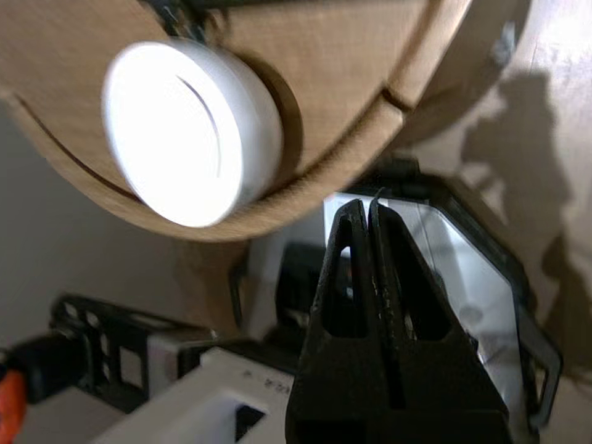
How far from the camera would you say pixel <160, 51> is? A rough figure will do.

around 176 mm

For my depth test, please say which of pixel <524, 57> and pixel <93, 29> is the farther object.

pixel <524, 57>

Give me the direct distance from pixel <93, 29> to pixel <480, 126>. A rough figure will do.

around 684 mm

